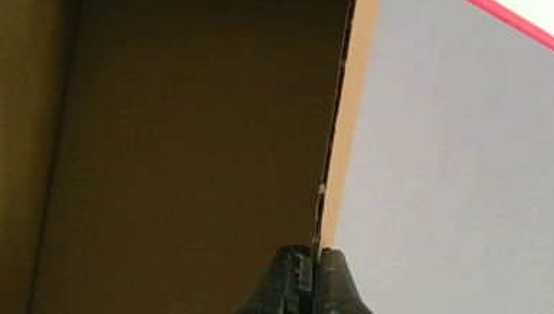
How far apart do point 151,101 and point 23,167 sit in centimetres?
4.1

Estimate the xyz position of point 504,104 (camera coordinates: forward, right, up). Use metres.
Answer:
(0.569, 0.213, 0.049)

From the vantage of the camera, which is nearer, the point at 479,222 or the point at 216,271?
the point at 216,271

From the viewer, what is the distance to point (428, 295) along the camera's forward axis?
63.3 centimetres

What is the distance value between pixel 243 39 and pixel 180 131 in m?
0.033

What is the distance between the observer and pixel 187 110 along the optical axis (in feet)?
0.613

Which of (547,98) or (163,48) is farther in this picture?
(547,98)

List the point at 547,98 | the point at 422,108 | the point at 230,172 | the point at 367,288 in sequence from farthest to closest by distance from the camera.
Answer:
the point at 367,288 > the point at 422,108 > the point at 547,98 > the point at 230,172

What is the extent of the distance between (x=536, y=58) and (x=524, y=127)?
2.53 inches

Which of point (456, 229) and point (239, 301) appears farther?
point (456, 229)

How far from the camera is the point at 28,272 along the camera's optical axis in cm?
19.8

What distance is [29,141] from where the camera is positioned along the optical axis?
0.614 feet

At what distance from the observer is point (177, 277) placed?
18.8cm

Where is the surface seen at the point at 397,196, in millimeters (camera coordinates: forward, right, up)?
(620, 122, -40)

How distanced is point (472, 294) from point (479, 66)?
0.230 m

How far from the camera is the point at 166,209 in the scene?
188 mm

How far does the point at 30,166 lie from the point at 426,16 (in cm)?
45.8

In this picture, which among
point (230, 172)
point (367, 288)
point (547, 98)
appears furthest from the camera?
point (367, 288)

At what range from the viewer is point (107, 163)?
19.4cm

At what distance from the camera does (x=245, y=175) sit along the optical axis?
18.2 centimetres

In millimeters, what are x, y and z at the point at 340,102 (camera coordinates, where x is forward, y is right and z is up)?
(156, 16, 13)

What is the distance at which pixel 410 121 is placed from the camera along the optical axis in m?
0.600

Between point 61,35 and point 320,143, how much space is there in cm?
8.4
